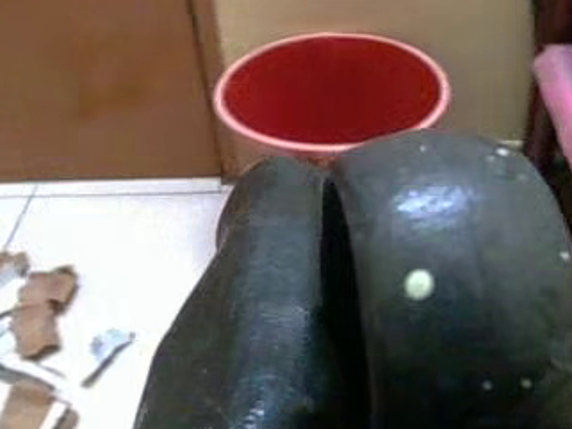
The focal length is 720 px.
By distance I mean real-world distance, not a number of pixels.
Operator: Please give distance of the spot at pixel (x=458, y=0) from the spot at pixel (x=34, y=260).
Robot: 74.2 cm.
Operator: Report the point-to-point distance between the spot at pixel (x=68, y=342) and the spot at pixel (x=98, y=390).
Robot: 9.3 cm.
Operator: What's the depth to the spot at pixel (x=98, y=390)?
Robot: 98.0 cm.
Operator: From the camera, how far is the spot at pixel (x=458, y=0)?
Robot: 98.0 cm.
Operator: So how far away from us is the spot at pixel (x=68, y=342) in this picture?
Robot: 103.3 cm.
